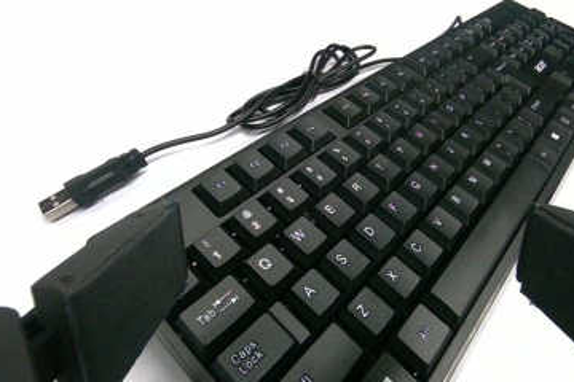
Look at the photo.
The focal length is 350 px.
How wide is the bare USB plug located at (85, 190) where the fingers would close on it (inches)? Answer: The true width of the bare USB plug located at (85, 190) is 0.5in.
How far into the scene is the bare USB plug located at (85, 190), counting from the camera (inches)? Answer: From the viewpoint of this photo, the bare USB plug located at (85, 190) is 6.0in away.
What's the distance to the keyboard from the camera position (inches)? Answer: The distance from the camera to the keyboard is 6.0in.
